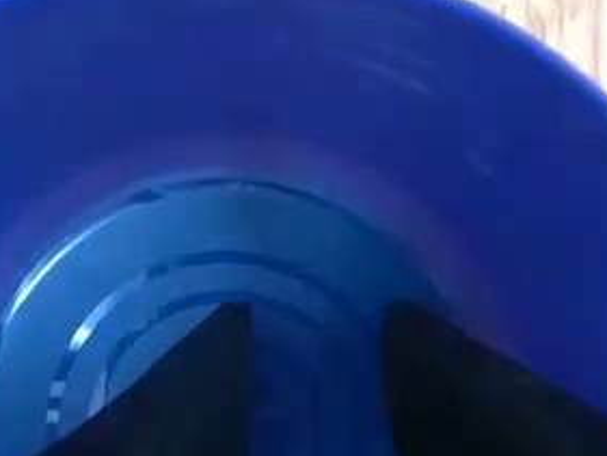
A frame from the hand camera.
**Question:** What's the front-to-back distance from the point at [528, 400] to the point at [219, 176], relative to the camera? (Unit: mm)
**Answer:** 46

